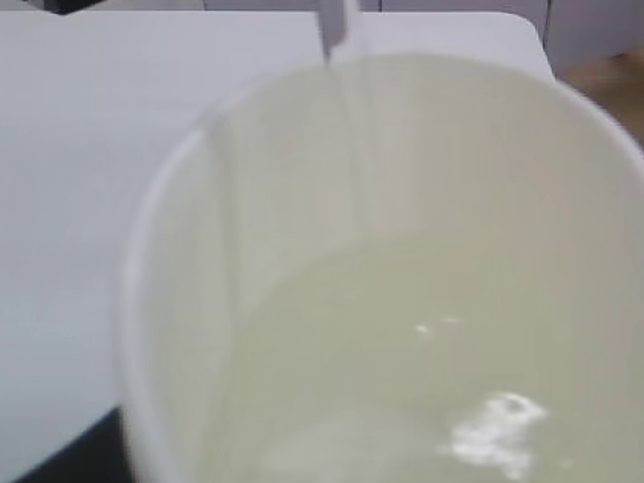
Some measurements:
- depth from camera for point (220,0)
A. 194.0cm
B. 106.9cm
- A
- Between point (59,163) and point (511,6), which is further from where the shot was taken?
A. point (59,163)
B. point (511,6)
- B
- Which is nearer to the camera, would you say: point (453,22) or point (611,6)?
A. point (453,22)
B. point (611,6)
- A
